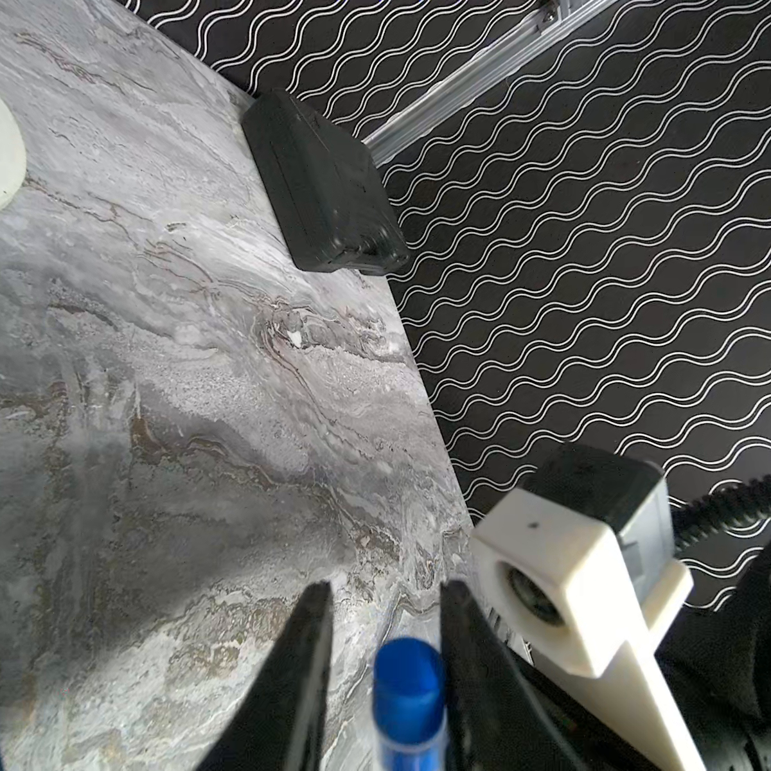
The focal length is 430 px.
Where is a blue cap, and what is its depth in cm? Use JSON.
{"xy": [409, 687], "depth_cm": 7.6}
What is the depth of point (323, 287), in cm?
53.1
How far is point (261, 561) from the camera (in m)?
0.318
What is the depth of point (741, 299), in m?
0.545
